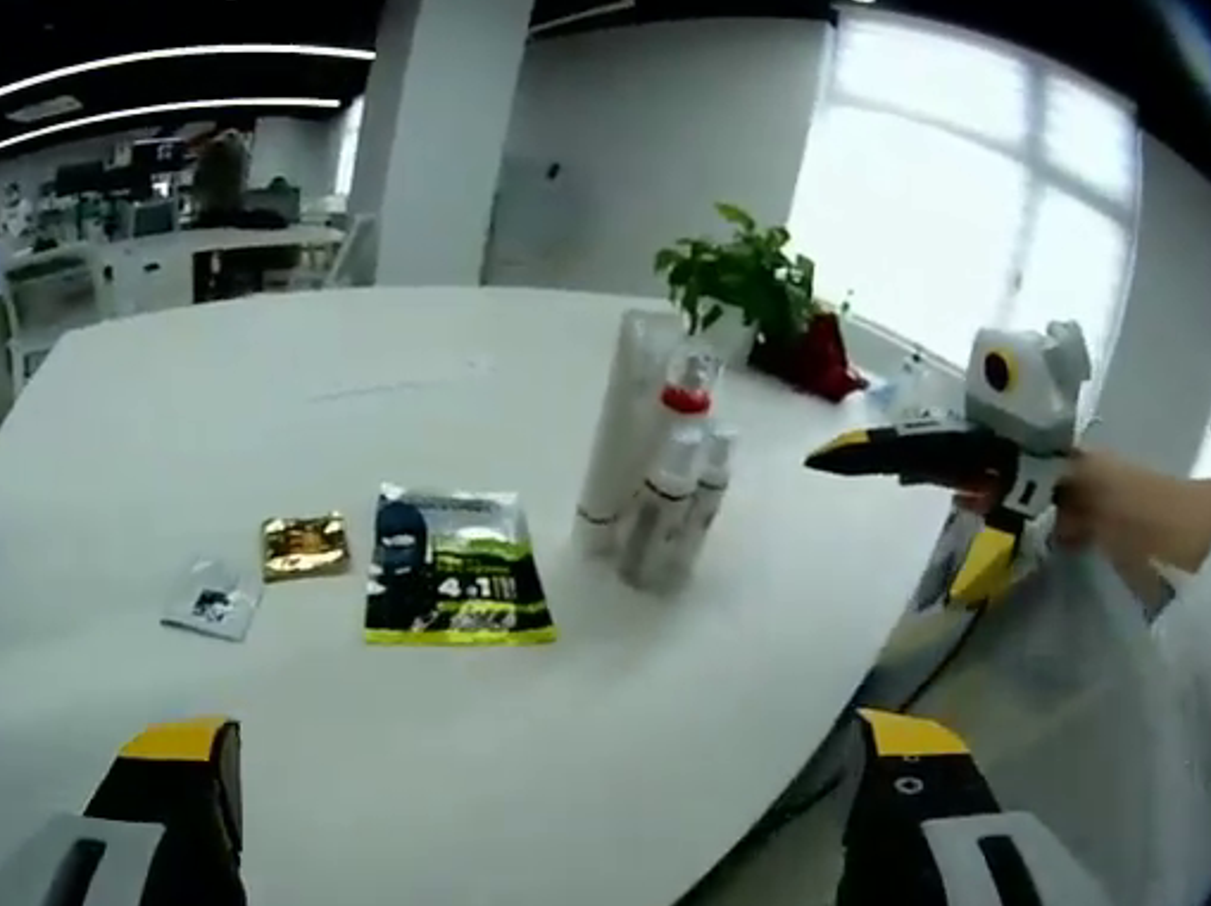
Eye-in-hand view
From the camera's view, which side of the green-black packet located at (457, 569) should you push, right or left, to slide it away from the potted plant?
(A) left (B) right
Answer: (B) right
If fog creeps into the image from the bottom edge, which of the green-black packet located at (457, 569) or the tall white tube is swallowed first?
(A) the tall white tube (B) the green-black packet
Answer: (B) the green-black packet
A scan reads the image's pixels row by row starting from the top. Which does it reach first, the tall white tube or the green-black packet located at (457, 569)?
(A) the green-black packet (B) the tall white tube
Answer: (B) the tall white tube
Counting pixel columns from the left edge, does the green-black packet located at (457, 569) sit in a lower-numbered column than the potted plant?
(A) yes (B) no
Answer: (A) yes
